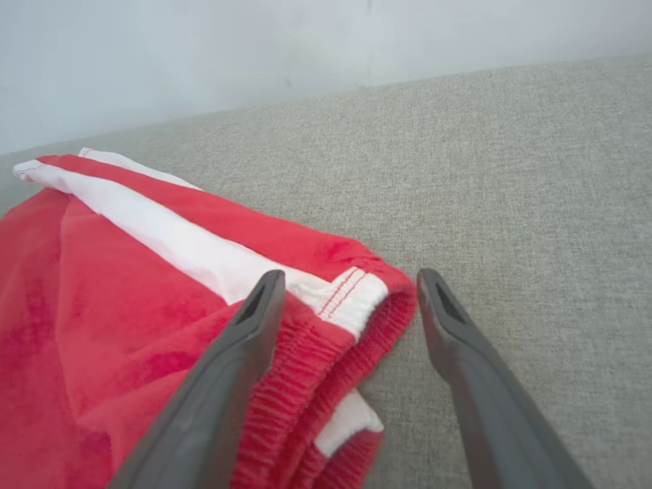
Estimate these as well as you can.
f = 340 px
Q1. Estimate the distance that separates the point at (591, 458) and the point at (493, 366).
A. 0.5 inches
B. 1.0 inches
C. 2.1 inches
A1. C

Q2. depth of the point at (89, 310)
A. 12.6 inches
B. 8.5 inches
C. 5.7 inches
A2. C

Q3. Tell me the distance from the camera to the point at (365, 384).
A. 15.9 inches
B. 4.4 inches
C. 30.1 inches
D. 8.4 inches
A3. B

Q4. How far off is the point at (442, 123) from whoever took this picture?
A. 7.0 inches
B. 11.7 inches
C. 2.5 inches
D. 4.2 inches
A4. A

